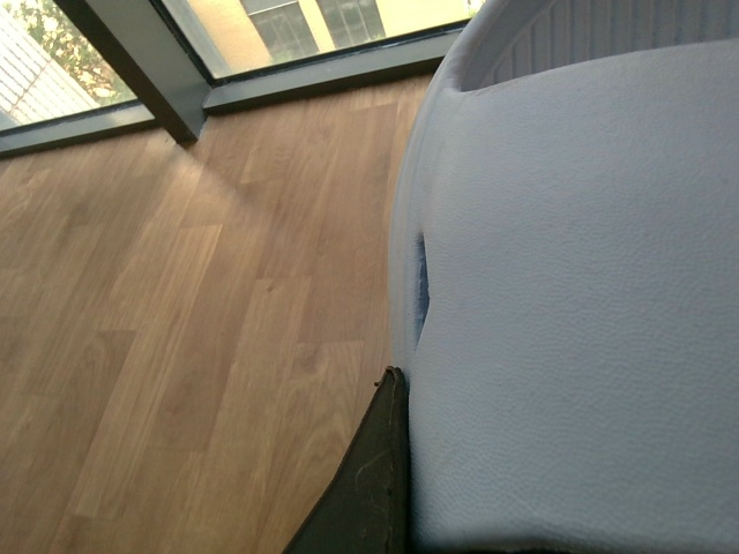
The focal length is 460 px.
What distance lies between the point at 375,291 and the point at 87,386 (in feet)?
0.137

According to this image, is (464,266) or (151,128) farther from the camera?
(151,128)

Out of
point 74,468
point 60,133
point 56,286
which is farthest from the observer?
point 60,133

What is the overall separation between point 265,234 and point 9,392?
4.4cm

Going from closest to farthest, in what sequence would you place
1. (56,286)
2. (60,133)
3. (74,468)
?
(74,468) < (56,286) < (60,133)

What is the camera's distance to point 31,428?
0.062 meters

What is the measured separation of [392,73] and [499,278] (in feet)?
0.130

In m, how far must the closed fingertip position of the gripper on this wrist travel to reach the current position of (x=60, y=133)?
0.098

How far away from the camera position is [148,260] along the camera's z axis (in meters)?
0.073

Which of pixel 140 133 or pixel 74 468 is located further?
pixel 140 133

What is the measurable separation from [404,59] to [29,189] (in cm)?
8.4

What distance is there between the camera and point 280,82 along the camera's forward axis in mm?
84

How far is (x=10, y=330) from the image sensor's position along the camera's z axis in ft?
0.243

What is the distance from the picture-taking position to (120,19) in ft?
0.234

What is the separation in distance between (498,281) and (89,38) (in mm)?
72

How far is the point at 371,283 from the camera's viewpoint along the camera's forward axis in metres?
0.058

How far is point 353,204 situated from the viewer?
6.4cm

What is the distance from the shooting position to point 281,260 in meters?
0.063

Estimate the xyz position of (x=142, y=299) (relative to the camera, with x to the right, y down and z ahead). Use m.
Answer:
(-0.034, 0.002, 0.068)

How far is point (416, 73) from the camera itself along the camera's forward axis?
7.5 centimetres

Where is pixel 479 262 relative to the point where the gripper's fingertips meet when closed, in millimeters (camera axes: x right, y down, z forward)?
(6, -24, -39)

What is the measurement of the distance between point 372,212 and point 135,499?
1.75 inches

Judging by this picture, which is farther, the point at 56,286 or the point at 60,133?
the point at 60,133

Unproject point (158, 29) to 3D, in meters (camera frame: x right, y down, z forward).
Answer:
(-0.036, -0.044, 0.079)

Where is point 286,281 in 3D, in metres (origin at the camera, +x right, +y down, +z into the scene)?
(-0.011, 0.000, 0.061)
